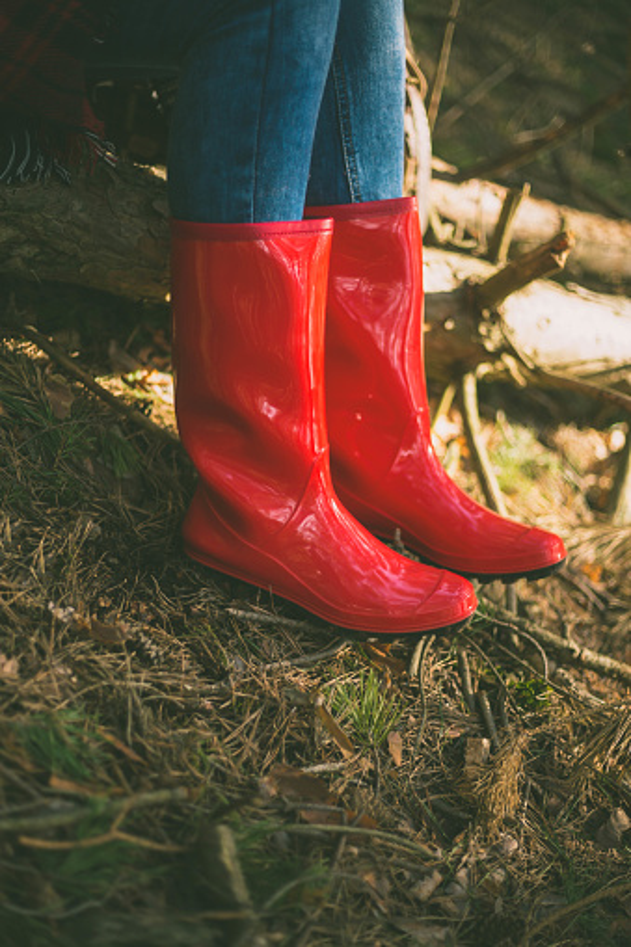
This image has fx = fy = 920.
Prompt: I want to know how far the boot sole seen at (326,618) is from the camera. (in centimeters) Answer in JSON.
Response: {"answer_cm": 79.2}

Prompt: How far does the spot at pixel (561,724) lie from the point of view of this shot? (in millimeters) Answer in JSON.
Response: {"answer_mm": 827}

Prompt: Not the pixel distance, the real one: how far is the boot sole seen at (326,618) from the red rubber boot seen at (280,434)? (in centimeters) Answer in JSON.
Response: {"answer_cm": 16.4}

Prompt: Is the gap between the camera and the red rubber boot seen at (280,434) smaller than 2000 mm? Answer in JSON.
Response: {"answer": true}

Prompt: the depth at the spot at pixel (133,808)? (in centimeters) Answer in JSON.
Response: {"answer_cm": 59.4}

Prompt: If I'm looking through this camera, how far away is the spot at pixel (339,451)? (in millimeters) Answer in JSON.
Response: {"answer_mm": 896}

